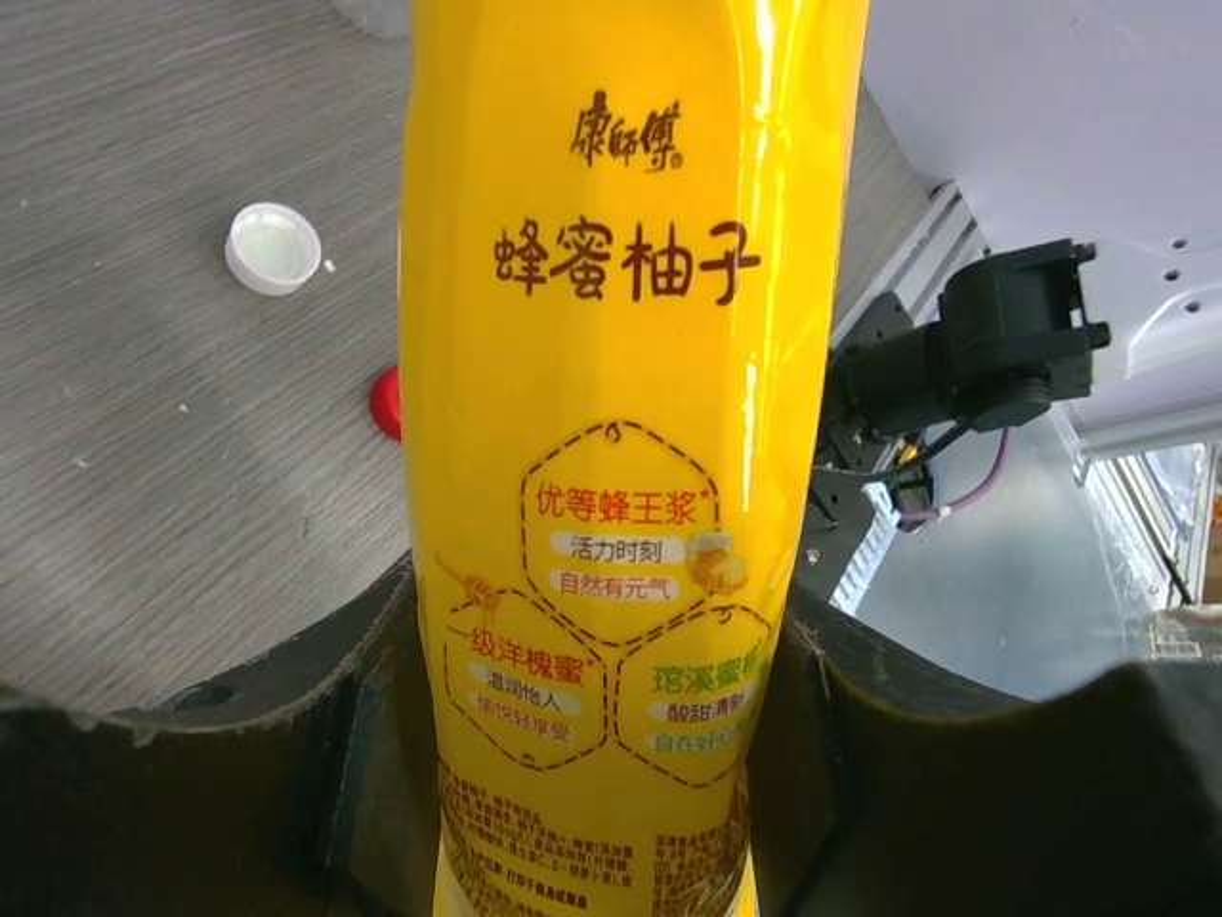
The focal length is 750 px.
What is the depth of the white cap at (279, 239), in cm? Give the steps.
True size ≈ 3.3 cm
Opposite edges: (239, 279), (303, 216)
Apparent size = √((303 − 239)² + (279 − 216)²) = 90 px
Depth = focal length × true size / apparent size = 750 × 3.3 / 90 = 27.5 cm
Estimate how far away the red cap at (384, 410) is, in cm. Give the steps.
True size ≈ 2.3 cm
Opposite edges: (384, 373), (384, 432)
Apparent size = 432 − 373 = 59 px
Depth = focal length × true size / apparent size = 750 × 2.3 / 59 = 29.2 cm
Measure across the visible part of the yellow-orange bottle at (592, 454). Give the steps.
True size ≈ 5.0 cm
Opposite edges: (407, 445), (808, 466)
Apparent size = √((808 − 407)² + (466 − 445)²) = 402 px
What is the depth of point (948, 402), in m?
0.43
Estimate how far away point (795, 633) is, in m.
0.10
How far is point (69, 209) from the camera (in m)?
0.24
